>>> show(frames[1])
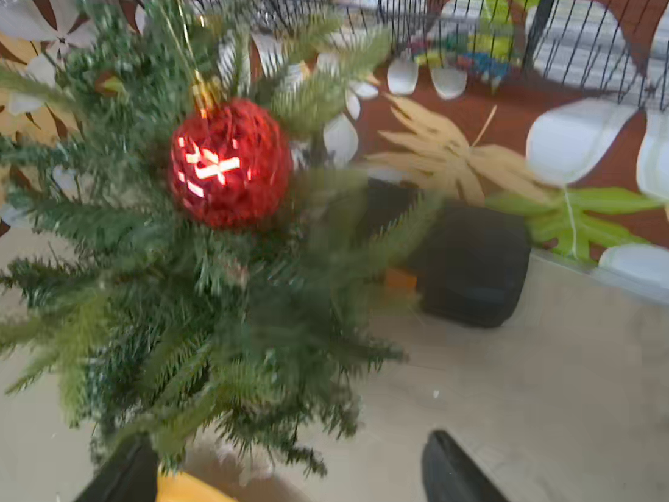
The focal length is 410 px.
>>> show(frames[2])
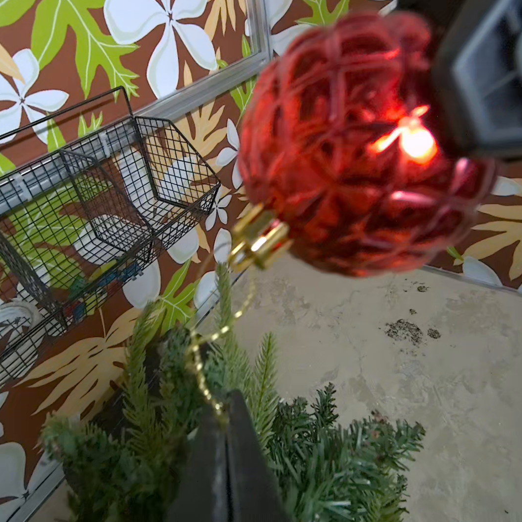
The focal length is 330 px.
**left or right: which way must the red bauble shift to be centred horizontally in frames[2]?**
Left

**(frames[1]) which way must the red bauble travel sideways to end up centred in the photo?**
Right

